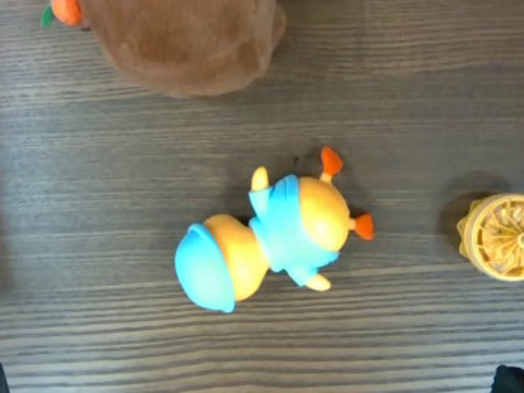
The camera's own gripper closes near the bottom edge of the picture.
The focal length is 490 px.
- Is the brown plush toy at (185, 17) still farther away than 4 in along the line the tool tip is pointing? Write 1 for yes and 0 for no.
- 1
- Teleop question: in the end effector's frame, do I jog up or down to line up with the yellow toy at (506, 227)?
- Down
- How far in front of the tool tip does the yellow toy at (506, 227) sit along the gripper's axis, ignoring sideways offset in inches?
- Approximately 6.9 in
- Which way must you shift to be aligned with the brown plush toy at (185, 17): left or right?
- Left
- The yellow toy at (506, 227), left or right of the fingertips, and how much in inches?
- 5.7 in right
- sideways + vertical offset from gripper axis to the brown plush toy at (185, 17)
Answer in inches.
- 1.2 in left and 2.3 in up
